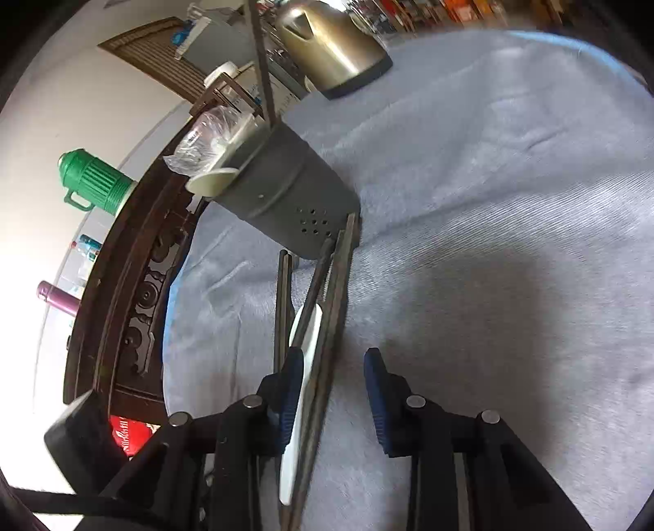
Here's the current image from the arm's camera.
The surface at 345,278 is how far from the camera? 17.5 centimeters
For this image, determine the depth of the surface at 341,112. 32.4 centimeters
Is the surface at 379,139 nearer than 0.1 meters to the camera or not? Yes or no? no
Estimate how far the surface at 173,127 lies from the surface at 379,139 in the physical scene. 225.8 centimeters
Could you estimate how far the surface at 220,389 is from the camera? 23.1 centimeters
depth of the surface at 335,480 12.3 centimeters
